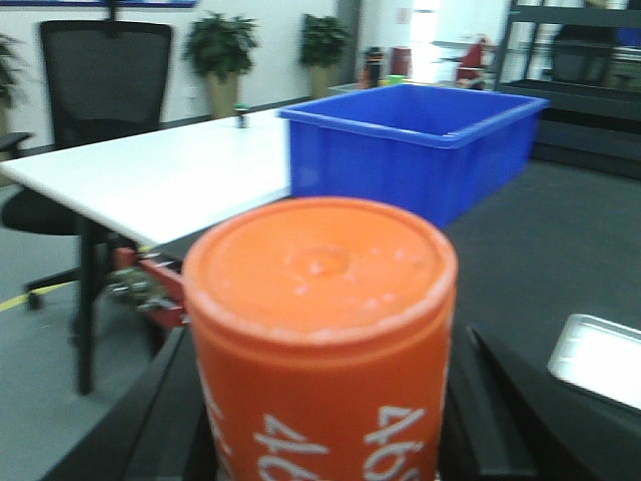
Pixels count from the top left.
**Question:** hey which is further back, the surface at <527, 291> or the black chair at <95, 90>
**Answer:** The black chair at <95, 90>

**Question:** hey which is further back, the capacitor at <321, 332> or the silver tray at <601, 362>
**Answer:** The silver tray

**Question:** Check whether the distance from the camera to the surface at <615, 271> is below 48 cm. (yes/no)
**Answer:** No

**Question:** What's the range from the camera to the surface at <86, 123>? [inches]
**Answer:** 73 in

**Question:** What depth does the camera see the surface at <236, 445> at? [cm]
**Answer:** 8 cm

